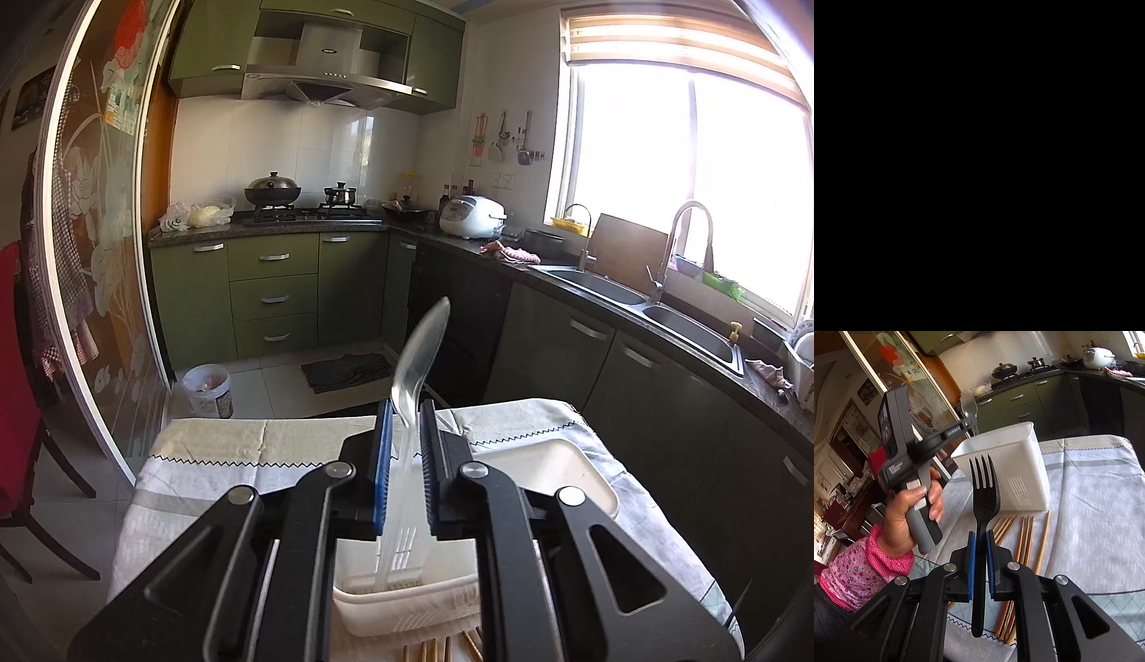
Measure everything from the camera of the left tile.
- farther item, the spot at pixel [415, 191] vs the bin near [206, 390]: spot at pixel [415, 191]
- distance from camera to the spot at pixel [430, 232] (m): 1.5
- point-to-point distance the spot at pixel [459, 333]–the bin near [206, 390] (m): 1.1
- nearest pick (the spot at pixel [342, 151], the spot at pixel [459, 333]): spot at pixel [459, 333]
- the spot at pixel [280, 383] z distance from camera (m): 1.6
- the spot at pixel [459, 173] → the spot at pixel [415, 191] length (m): 0.4
